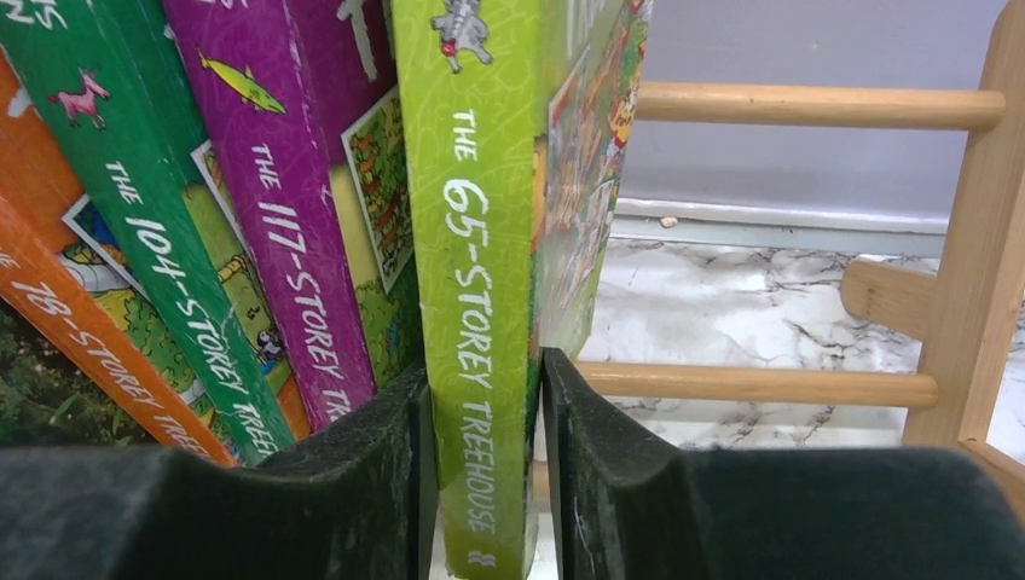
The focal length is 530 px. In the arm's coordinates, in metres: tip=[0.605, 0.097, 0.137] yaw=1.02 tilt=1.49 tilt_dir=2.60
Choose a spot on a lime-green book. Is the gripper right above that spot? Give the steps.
Lime-green book: at (478, 302)
Where the gripper would land: (492, 358)
Gap right in the picture ≈ 0.001 m
Gap up in the picture ≈ -0.018 m (as if seen from straight overhead; perspective puts the point's pixel above the landing spot)
Picture right, in the arm's axes = (cos(yaw), sin(yaw)) = (cos(1.02), sin(1.02)) = (0.523, 0.852)
Picture up, in the arm's axes = (-sin(yaw), cos(yaw)) = (-0.852, 0.523)
Move = gap right · picture right + gap up · picture up = 0.001 · (0.523, 0.852) + (-0.018) · (-0.852, 0.523) = (0.016, -0.009) m
Goal = tip + move = (0.605, 0.097) + (0.016, -0.009) = (0.621, 0.088) m
Distance to move = √(0.016² + (-0.009)²) = 0.018 m
Lined up (within 0.02 m)? 0.018 < 0.02, so yes
